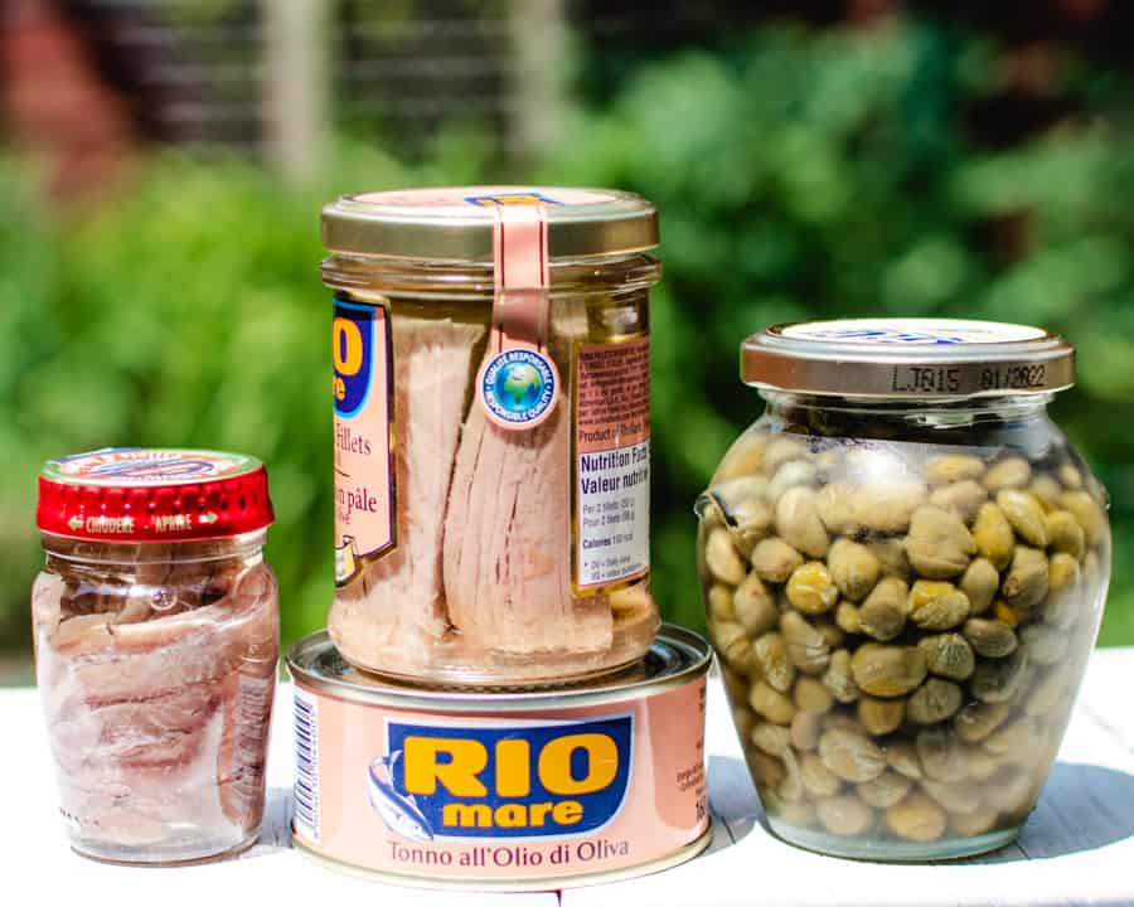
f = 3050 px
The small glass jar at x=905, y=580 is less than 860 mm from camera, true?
yes
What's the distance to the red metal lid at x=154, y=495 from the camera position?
62.9 cm
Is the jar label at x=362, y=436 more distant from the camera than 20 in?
yes
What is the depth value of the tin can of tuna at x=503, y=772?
63.7 cm
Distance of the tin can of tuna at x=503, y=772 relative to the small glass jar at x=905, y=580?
9.3 cm
